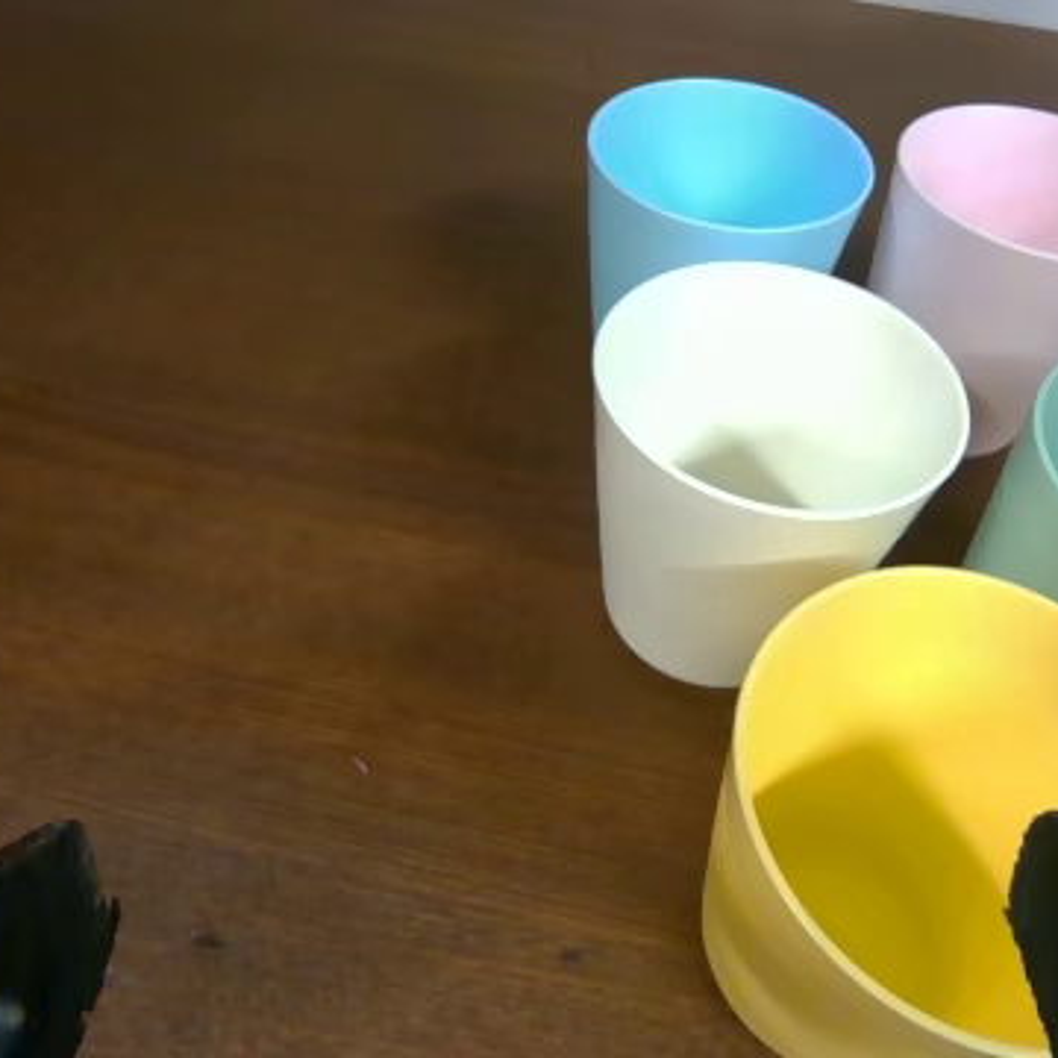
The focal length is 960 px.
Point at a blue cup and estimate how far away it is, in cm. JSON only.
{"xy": [727, 166], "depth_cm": 28.5}
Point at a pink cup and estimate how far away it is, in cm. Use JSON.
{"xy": [1027, 289], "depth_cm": 23.8}
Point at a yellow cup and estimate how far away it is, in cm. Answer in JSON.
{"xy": [950, 709], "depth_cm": 18.4}
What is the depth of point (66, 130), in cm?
39.8
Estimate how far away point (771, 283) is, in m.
0.219
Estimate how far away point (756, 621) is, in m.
0.205
